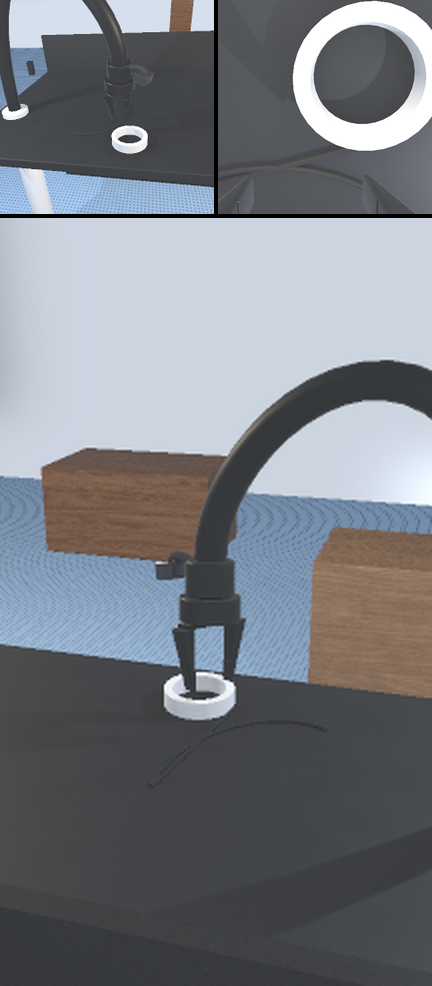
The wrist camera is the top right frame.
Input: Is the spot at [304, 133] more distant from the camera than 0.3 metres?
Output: No.
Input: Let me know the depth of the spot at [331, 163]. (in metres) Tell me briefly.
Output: About 0.202 metres from the camera.
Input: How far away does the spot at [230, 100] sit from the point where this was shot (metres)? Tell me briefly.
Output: Close to 0.192 metres.
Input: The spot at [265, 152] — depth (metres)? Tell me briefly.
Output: Approximately 0.203 metres.
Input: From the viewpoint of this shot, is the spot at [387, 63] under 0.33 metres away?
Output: Yes.
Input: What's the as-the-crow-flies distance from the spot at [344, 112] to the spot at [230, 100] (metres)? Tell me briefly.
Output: About 0.094 metres.
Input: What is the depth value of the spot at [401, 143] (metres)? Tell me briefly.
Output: Approximately 0.194 metres.
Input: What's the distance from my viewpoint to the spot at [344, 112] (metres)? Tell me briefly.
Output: 0.189 metres.
